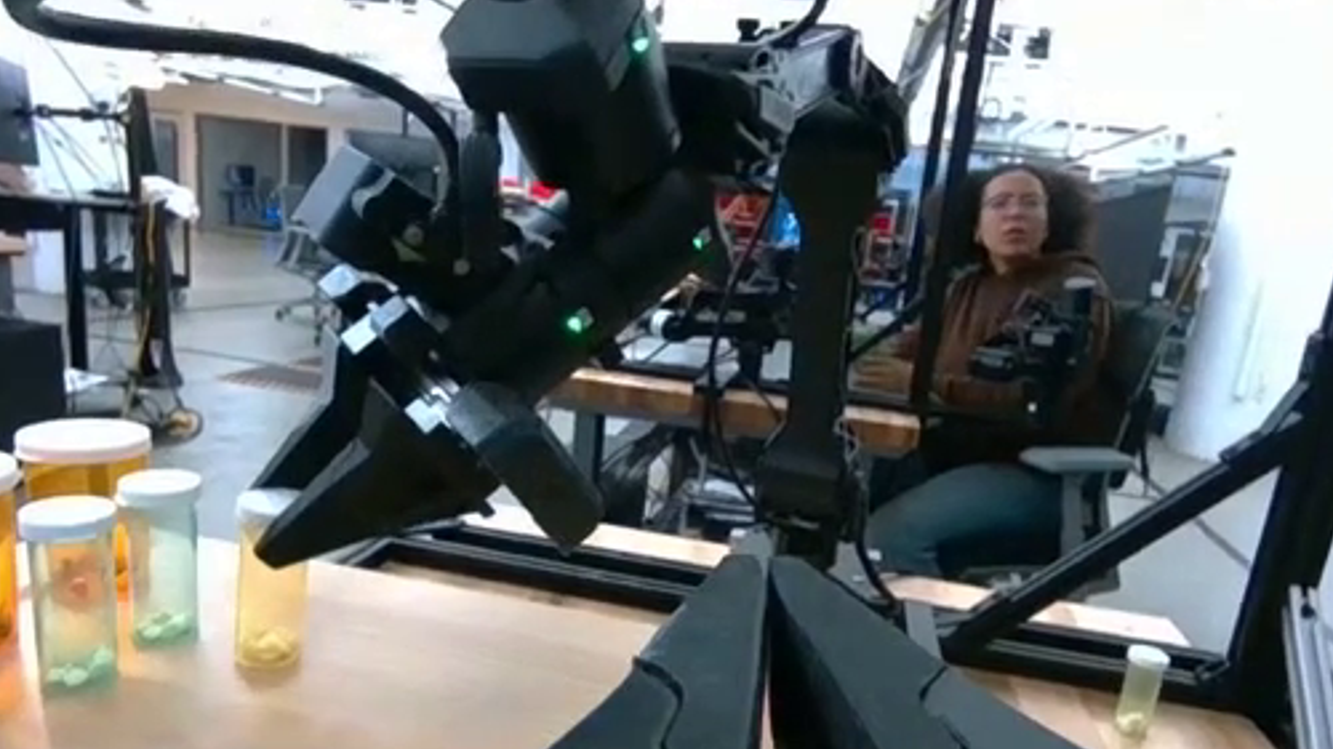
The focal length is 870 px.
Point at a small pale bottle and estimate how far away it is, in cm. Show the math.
Location: (155, 491)
Endpoints: (157, 470), (157, 646)
Size in the image = 646 - 470 = 176 px
Actual size: about 6.7 cm
Distance from the camera = focal length * actual size / size in the image = 870 * 6.7 / 176 = 33.1 cm
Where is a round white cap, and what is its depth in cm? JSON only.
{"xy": [62, 441], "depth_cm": 33.1}
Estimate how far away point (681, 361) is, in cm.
195.9
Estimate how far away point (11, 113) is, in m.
3.28
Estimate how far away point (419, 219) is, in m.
0.30
